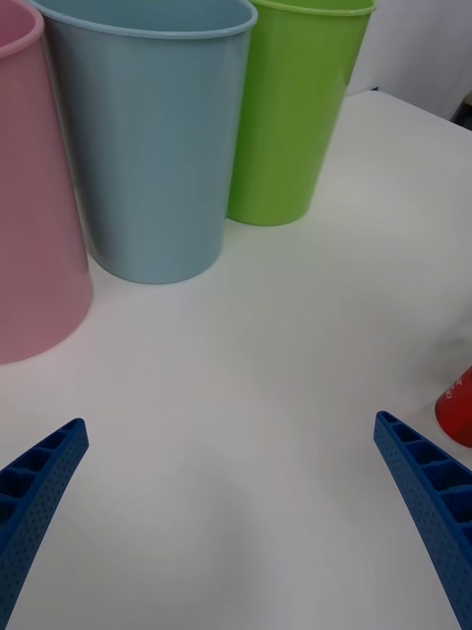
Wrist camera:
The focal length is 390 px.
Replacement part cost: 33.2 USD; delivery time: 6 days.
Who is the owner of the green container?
The photo cannot show that.
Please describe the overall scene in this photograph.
Several colourful, open-topped containers stand side by side on a plain white surface. Part of a red object is visible at the right edge, and two blue gripper fingers extend into view from the lower corners.
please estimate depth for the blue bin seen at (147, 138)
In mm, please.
270 mm from the camera.
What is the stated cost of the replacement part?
The stated cost of the replacement part is 33.2 USD.
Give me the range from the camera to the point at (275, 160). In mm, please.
About 408 mm from the camera.
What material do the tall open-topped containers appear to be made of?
They appear to be plastic.
